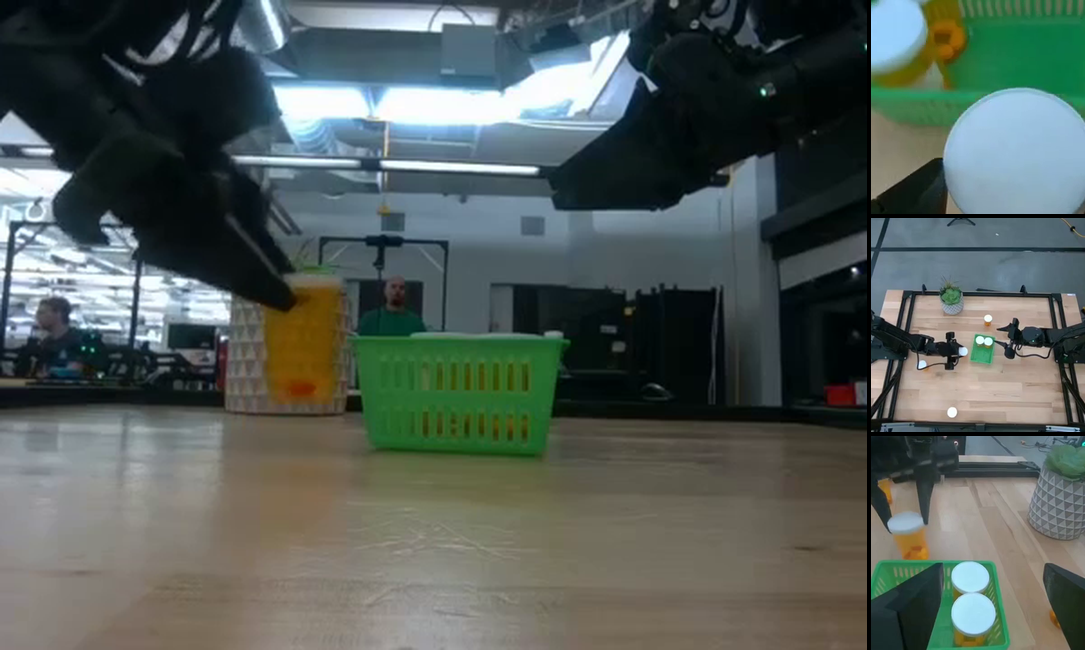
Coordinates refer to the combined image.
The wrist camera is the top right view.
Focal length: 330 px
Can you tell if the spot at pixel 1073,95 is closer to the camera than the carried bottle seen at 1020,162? no
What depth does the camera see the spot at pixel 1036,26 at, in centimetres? 24 centimetres or so.
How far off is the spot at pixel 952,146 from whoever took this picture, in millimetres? Roughly 101 millimetres.
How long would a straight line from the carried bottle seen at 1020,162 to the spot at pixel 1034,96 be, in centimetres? That's roughly 2 centimetres.
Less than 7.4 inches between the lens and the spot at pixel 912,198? yes
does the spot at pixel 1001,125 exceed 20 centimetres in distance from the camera no
